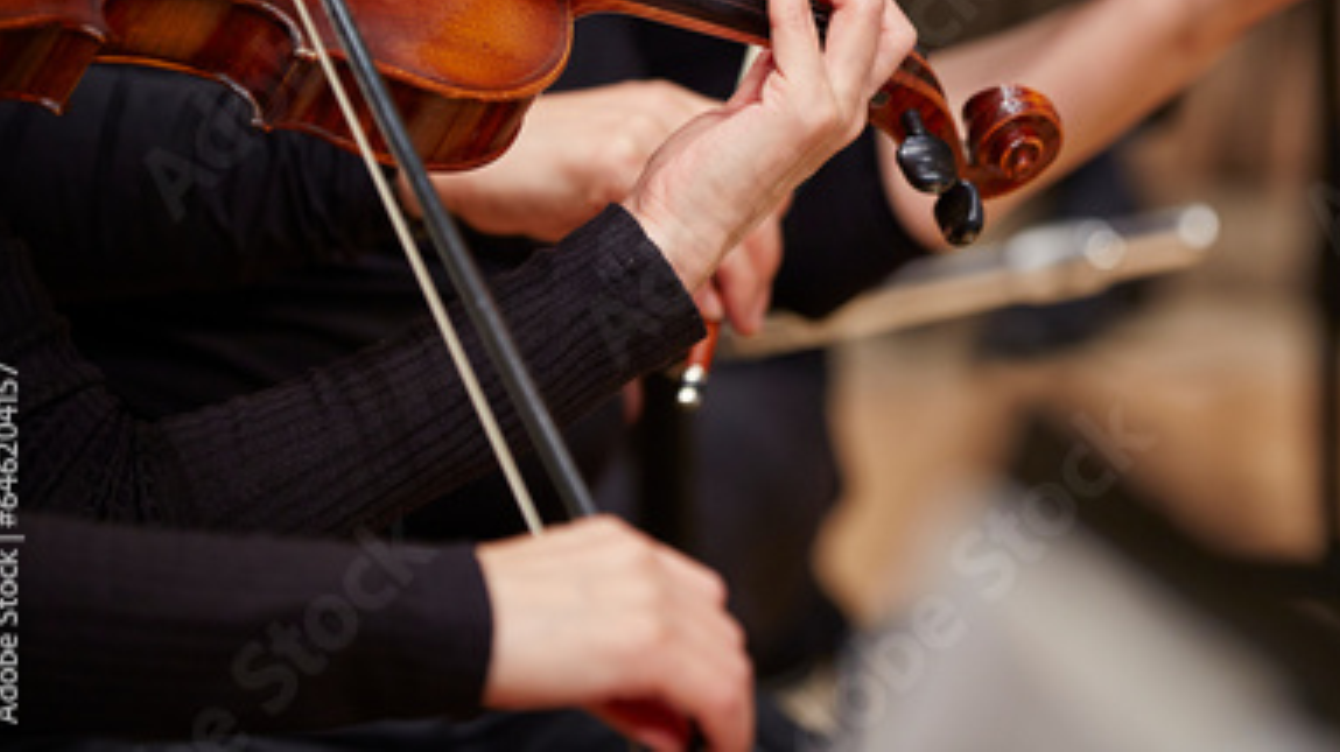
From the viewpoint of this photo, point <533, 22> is 72.6 cm away.
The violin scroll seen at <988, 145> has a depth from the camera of 76.7 cm.
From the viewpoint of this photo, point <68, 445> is 71.0 cm away.
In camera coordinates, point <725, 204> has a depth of 71.6 cm.
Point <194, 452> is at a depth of 73.6 cm.
